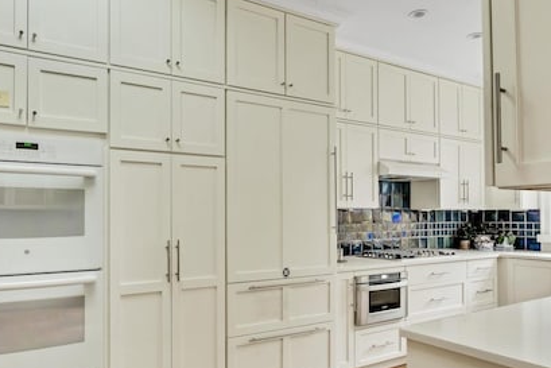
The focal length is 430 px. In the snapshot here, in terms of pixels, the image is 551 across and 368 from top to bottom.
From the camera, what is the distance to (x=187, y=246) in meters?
2.46

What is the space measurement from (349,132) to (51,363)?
2761mm

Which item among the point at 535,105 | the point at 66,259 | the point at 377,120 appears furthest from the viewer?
the point at 377,120

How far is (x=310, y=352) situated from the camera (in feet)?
9.85

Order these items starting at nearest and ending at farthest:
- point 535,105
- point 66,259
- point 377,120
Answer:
1. point 535,105
2. point 66,259
3. point 377,120

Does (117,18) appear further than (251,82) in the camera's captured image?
No

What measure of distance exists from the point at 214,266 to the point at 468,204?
3.20m

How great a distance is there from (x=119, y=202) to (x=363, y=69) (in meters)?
2.48

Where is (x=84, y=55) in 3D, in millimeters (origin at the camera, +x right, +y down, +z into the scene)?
(-998, -668, 2170)

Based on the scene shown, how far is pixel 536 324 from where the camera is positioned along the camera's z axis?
61.8 inches

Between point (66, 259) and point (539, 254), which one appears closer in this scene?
point (66, 259)

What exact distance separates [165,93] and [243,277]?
1.20 meters

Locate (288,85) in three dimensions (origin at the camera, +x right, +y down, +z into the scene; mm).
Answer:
(78, -661, 2989)

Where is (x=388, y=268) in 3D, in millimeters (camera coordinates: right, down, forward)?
(880, 678, 3558)

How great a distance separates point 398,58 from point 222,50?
208 cm

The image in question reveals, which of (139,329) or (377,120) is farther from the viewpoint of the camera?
(377,120)

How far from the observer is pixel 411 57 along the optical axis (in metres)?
4.26

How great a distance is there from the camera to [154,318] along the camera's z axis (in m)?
2.32

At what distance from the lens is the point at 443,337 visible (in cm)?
140

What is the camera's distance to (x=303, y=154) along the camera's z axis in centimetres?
305

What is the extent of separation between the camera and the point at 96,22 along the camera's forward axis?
2222 mm

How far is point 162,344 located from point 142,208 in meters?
0.78

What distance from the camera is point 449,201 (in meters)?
4.55
